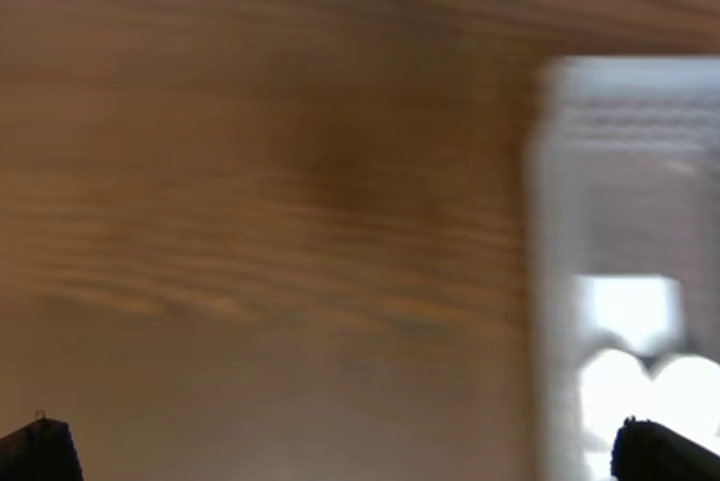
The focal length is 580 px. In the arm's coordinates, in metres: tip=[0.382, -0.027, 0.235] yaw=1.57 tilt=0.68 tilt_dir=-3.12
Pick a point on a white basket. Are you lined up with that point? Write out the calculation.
White basket: pixel (699, 192)
Where the gripper would land if it went straight down: (347, 402)
Offset right in the picture ≈ 0.215 m
Offset up in the picture ≈ 0.126 m
Picture right, in the arm's axes = (cos(yaw), sin(yaw)) = (cos(1.57), sin(1.57)) = (0.001, 1.000)
Picture up, in the arm's axes = (-sin(yaw), cos(yaw)) = (-1.000, 0.001)
Move = offset right · picture right + offset up · picture up = 0.215 · (0.001, 1.000) + 0.126 · (-1.000, 0.001) = (-0.126, 0.215) m
New position = tip + move = (0.382, -0.027) + (-0.126, 0.215) = (0.256, 0.188) m
Distance to move = √((-0.126)² + 0.215²) = 0.249 m
Lined up (within 0.02 m)? 0.249 ≥ 0.02, so no
